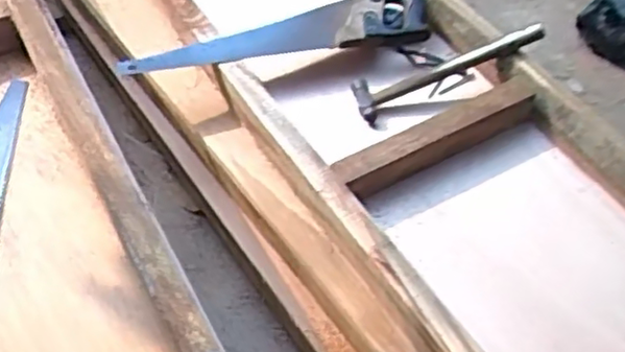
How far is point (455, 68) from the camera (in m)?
0.999
